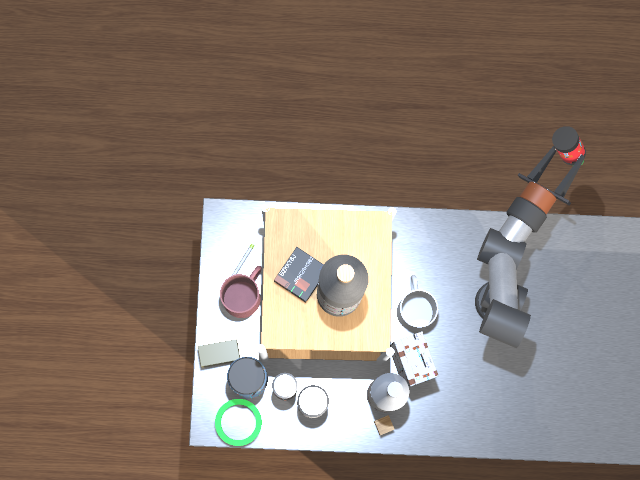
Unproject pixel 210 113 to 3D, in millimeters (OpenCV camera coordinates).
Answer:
(-317, -366, 3591)

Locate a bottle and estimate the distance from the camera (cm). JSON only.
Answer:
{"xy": [568, 144], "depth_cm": 248.0}

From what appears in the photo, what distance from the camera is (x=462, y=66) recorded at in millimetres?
3629

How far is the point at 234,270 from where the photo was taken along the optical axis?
8.924 feet

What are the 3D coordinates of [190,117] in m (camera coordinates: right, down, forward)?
(-0.375, -0.354, 3.588)

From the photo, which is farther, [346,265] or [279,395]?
[279,395]

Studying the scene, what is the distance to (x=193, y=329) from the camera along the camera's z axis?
11.449 ft

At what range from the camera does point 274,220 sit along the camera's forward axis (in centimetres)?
245.0

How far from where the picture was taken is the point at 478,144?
359.2 centimetres

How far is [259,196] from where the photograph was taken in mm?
3555

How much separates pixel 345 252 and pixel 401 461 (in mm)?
1175

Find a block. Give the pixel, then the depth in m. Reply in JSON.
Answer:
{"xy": [218, 353], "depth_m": 2.647}

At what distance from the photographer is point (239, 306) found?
106.65 inches

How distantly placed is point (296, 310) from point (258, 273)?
28.5 cm

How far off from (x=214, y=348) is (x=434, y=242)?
21.19 inches

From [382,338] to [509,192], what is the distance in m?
1.273

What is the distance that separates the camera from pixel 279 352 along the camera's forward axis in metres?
2.684

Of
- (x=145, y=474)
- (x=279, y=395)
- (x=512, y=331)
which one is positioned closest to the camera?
(x=512, y=331)

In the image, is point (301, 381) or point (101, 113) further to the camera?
point (101, 113)
